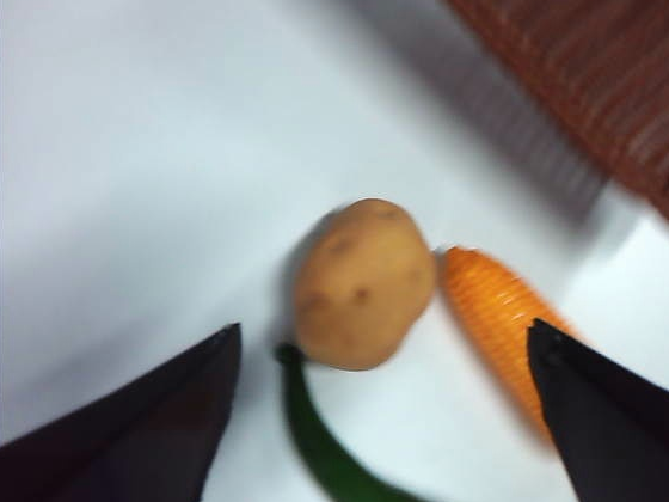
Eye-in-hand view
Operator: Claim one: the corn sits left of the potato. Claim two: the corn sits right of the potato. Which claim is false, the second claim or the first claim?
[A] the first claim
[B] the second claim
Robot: [A] the first claim
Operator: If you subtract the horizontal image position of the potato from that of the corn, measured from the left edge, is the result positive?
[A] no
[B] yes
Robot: [B] yes
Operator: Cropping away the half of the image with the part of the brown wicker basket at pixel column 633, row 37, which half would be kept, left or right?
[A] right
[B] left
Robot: [B] left
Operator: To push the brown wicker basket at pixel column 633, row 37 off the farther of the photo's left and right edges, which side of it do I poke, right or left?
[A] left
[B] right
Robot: [B] right
